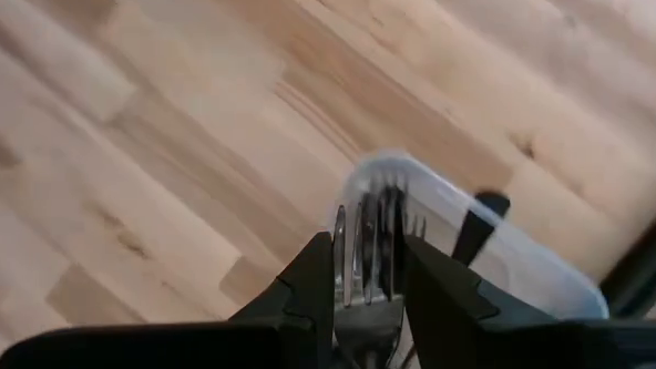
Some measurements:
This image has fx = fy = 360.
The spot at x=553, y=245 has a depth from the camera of 234 millimetres.
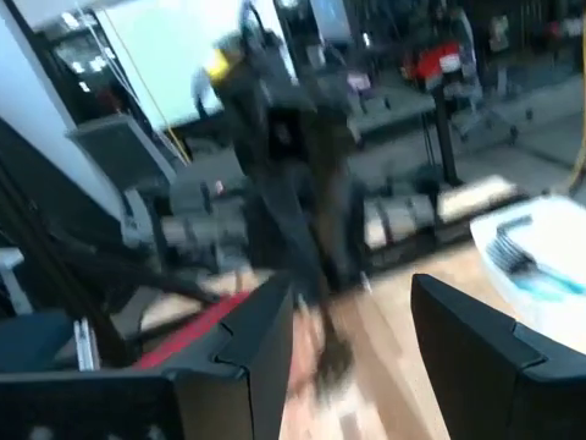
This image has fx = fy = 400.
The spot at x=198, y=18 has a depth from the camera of 2813 millimetres.
